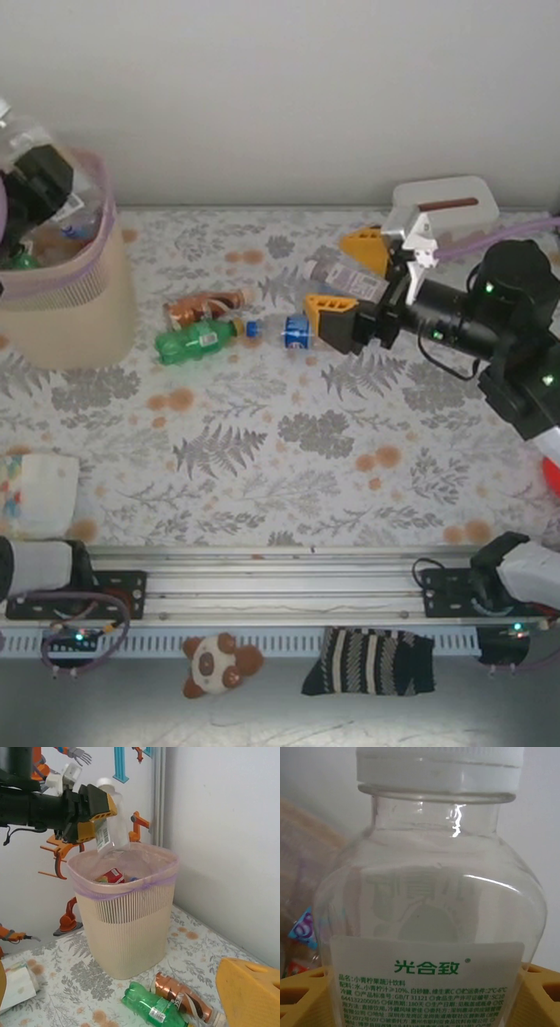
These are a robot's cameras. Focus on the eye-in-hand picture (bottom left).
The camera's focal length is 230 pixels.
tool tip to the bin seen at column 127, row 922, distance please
Approximately 424 mm.
